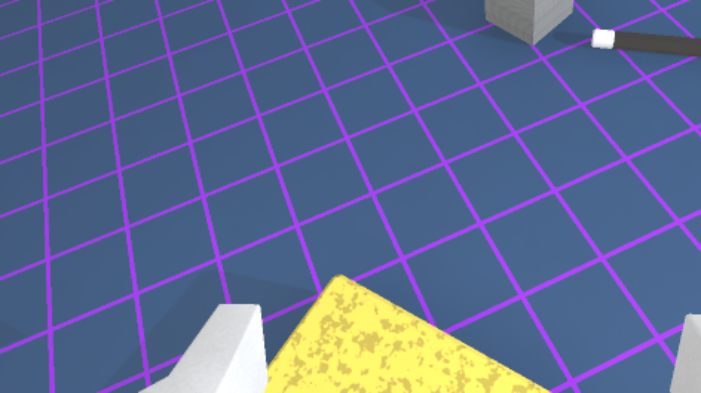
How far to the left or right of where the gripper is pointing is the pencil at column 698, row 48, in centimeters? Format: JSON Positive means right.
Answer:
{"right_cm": 13.1}
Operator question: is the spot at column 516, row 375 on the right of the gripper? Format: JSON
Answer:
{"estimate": true}
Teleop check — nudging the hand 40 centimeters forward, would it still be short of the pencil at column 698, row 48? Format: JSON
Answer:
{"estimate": false}
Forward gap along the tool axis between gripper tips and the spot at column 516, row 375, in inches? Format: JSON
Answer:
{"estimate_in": 2.2}
